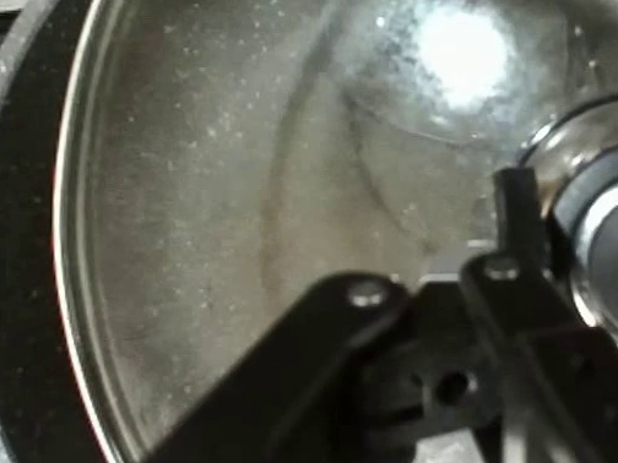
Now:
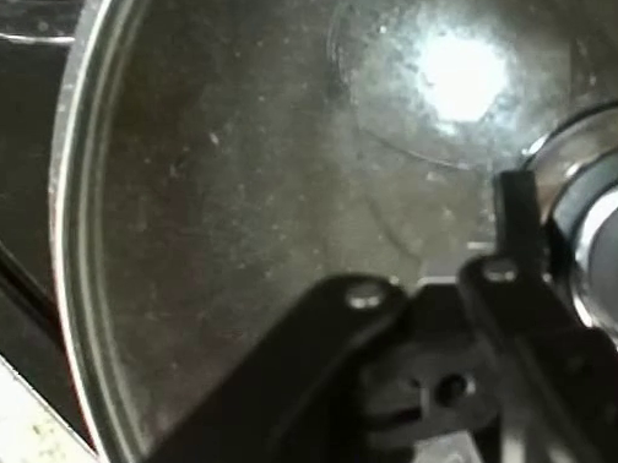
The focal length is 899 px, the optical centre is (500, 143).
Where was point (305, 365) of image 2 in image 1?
on the gripper
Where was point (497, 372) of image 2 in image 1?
on the gripper
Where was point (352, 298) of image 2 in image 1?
on the gripper
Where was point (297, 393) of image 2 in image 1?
on the gripper
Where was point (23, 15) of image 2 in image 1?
out of view
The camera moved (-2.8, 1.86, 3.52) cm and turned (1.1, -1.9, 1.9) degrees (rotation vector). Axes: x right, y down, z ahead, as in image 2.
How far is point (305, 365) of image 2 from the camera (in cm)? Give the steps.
In image 1: it moves with the camera, so can't triangulate
Estimated depth ≈ 10.3 cm
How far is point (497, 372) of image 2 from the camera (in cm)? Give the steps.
In image 1: it moves with the camera, so can't triangulate
Estimated depth ≈ 10.5 cm
